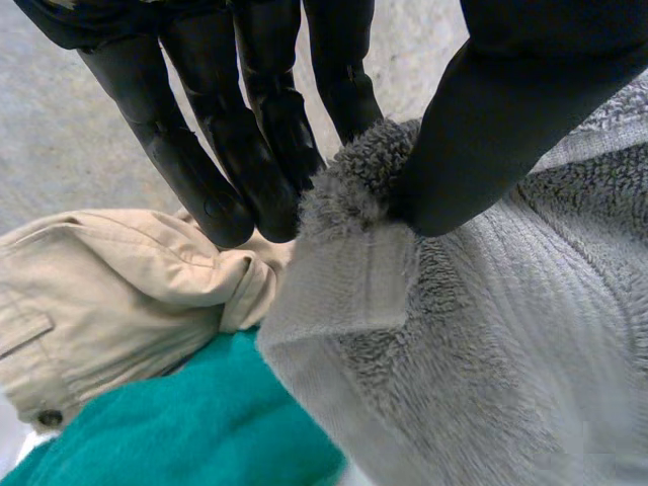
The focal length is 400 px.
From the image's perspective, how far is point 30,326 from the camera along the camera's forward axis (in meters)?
0.330

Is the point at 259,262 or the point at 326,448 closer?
the point at 326,448

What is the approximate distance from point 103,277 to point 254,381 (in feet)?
0.542

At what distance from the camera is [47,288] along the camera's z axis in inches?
13.27

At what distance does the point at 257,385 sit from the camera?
304mm

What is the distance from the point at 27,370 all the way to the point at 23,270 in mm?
83

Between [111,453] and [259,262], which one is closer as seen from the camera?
[111,453]

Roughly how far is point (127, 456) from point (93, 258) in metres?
0.169

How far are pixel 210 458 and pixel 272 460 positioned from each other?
0.047 meters

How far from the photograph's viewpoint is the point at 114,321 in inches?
13.70

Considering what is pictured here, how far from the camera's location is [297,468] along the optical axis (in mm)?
249

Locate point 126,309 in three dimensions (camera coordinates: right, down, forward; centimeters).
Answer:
(-17.7, 5.6, 35.1)

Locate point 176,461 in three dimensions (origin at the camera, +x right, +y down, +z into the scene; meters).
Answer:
(-0.100, 0.146, 0.267)

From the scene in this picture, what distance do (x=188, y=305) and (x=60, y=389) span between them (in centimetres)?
12.5

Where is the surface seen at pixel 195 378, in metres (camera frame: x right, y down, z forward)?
(-0.103, 0.106, 0.317)

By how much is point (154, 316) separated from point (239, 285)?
8.2 centimetres

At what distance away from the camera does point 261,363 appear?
1.037ft

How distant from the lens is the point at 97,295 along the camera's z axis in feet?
1.131

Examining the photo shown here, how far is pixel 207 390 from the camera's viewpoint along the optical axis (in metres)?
0.303

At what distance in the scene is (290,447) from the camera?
0.263 meters

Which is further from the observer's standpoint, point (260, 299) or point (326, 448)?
point (260, 299)
